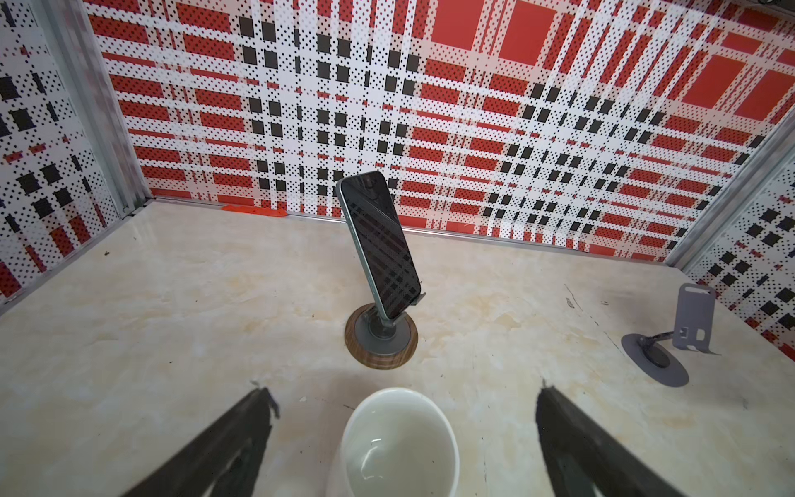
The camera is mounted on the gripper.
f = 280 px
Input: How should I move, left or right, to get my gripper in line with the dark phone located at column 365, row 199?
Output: left
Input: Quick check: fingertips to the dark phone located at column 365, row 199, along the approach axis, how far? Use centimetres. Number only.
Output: 21.9
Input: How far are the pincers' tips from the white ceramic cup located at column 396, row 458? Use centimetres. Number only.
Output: 19.8
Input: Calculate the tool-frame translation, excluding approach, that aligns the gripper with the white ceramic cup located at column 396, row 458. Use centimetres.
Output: left by 0.5 / down by 18.2
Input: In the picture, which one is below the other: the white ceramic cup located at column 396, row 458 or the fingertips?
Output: the white ceramic cup located at column 396, row 458
